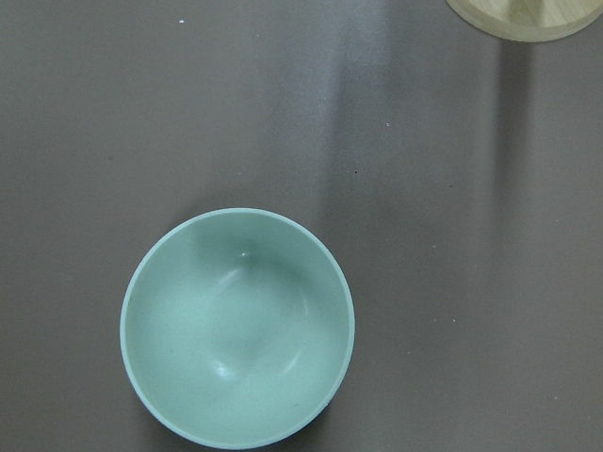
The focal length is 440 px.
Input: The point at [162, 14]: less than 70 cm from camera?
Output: Yes.
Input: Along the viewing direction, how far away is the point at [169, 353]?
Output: 28.1 cm.
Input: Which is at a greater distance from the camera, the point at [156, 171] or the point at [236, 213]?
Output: The point at [156, 171].
